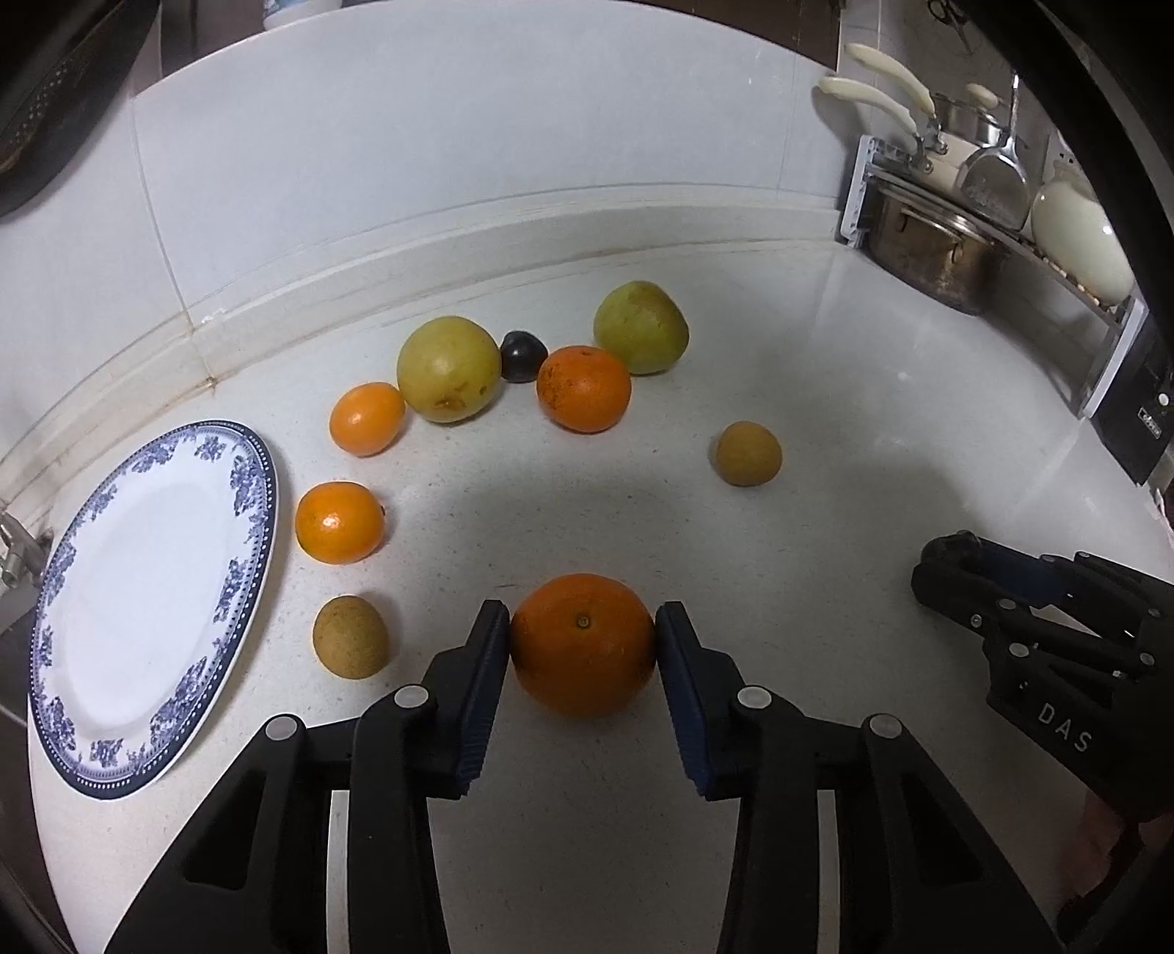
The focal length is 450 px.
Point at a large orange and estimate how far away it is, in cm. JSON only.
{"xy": [584, 646], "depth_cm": 10.1}
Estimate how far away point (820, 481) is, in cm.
18.6
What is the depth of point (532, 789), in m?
0.109
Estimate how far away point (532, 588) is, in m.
0.153
